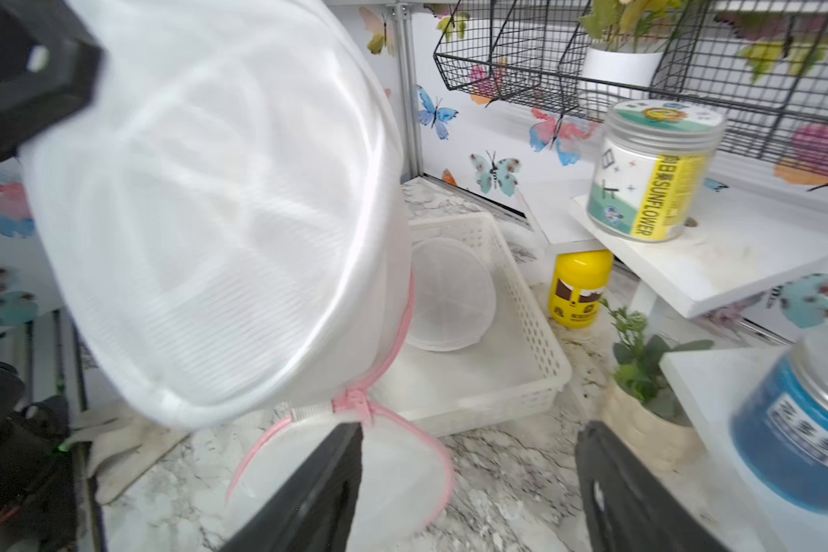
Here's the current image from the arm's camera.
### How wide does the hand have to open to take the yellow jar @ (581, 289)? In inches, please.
2.7 inches

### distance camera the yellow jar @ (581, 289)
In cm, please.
43.3 centimetres

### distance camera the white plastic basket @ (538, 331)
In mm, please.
421 millimetres

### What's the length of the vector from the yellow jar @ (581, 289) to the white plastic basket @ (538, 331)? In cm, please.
7.8 centimetres

